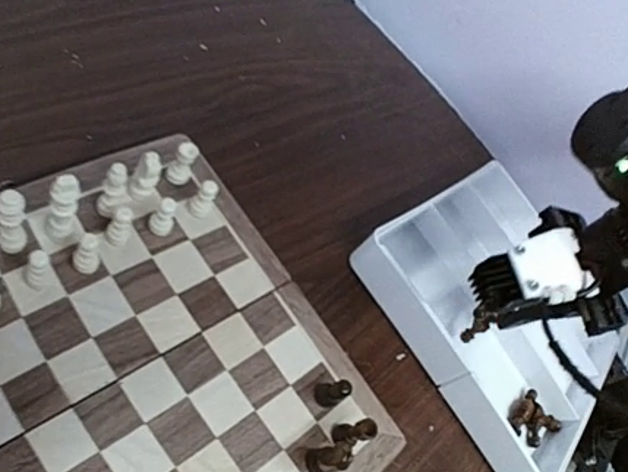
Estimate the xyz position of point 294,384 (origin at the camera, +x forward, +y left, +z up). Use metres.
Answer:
(0.304, 0.012, -0.094)

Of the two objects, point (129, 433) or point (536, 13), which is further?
point (536, 13)

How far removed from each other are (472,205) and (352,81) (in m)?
0.205

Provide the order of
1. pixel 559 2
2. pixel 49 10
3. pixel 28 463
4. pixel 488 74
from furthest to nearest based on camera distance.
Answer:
pixel 488 74, pixel 559 2, pixel 49 10, pixel 28 463

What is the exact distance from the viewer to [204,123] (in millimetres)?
422

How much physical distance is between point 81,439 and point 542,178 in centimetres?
67.4

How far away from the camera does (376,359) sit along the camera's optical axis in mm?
378

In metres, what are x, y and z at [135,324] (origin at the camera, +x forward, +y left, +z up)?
(0.273, 0.105, -0.051)

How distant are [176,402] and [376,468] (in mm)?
140

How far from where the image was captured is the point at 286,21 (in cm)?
58.7

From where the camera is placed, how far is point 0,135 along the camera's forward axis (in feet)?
1.040

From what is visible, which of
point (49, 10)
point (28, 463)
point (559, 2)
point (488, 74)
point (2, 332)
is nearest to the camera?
point (28, 463)

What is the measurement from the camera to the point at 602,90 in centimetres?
57.3

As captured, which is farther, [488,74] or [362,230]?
[488,74]

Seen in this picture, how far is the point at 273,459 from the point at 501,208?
42.9 centimetres

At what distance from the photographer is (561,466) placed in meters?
0.365

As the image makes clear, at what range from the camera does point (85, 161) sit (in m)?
0.343

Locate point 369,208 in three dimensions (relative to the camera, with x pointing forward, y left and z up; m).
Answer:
(0.466, -0.053, 0.026)

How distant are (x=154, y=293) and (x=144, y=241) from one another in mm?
38

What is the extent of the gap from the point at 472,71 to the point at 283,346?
1.835 feet

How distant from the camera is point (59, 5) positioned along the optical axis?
42.1cm

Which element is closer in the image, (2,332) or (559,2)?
(2,332)

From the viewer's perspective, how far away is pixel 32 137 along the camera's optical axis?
0.332m
